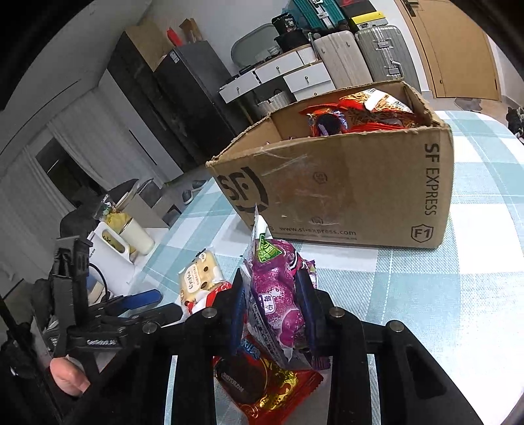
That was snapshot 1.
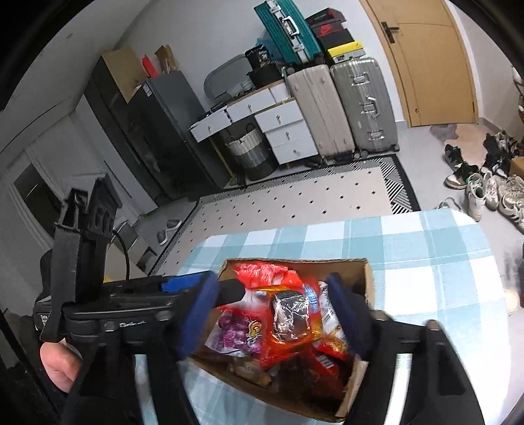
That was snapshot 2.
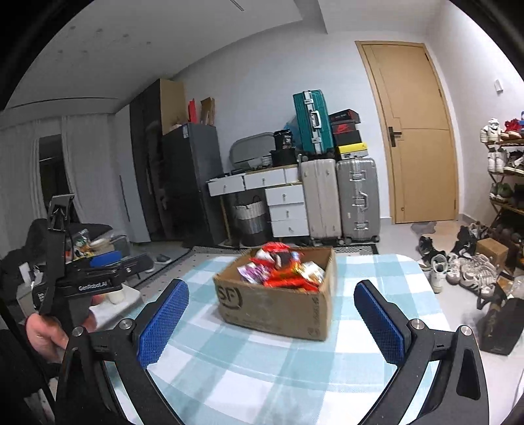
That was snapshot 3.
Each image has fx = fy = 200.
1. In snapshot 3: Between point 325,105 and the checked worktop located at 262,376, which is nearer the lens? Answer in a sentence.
Of the checked worktop located at 262,376 and point 325,105, the one in front from the camera's view is the checked worktop located at 262,376.
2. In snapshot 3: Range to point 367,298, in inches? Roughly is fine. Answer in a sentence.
The picture puts point 367,298 at a depth of 3in.
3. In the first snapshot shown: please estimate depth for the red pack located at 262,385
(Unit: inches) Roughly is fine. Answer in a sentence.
The camera is separated from the red pack located at 262,385 by 4in.
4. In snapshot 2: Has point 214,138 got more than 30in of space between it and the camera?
yes
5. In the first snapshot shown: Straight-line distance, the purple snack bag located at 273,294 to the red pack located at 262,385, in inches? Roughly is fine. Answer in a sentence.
The purple snack bag located at 273,294 and the red pack located at 262,385 sit about 3in from each other.
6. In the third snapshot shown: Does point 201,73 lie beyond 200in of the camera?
no
